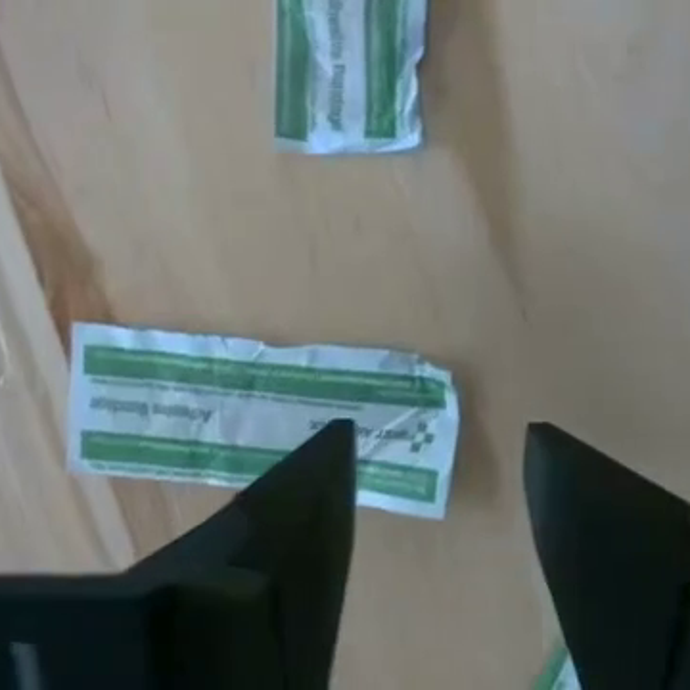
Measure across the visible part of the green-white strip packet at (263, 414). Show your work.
Physical size ≈ 9.9 cm
Opposite edges: (70, 389), (458, 440)
Size in the image = √((458 − 70)² + (440 − 389)²) = 391 px
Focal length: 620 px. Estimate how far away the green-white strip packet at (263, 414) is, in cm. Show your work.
Distance = focal length × physical size ÷ size in the image = 620 × 9.9 ÷ 391 = 15.7 cm
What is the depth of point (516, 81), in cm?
13.9
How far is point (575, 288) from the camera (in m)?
0.14
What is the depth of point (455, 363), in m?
0.14
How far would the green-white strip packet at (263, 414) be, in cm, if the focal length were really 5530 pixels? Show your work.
Distance = focal length × physical size ÷ size in the image = 5530 × 9.9 ÷ 391 = 140.0 cm
